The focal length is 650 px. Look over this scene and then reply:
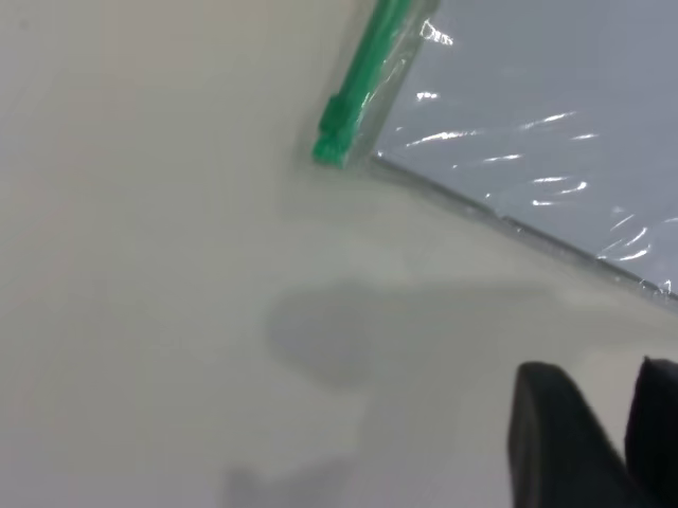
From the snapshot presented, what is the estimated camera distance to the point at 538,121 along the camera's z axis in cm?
21.7

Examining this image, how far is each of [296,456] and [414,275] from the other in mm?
71

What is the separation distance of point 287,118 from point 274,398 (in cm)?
9.5

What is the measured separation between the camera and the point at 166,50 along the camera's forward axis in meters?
0.23

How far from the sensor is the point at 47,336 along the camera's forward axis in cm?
22.2

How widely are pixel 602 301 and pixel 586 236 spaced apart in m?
0.02

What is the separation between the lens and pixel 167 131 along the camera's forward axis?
0.23 meters

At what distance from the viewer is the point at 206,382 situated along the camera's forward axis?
217 millimetres

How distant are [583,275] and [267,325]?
10.5 centimetres

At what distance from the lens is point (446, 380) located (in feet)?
0.70

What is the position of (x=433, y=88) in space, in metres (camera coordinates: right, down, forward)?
(0.030, -0.059, 0.220)

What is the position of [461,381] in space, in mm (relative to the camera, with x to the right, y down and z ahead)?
(38, 39, 212)

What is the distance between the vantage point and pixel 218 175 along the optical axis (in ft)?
0.73

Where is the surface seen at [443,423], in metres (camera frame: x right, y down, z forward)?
(0.031, 0.053, 0.211)

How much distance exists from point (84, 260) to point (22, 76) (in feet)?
0.23

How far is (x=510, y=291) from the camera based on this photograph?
213mm

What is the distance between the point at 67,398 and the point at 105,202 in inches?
2.66

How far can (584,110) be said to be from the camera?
21.6cm
